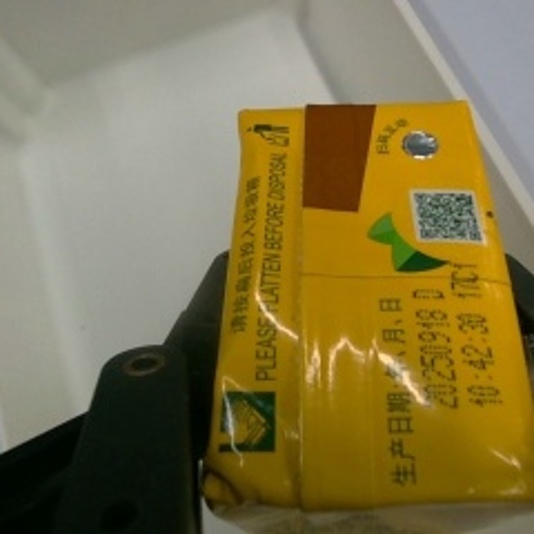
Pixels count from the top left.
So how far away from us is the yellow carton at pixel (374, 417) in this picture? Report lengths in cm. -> 6.7
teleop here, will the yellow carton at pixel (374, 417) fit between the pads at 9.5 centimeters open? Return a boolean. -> true
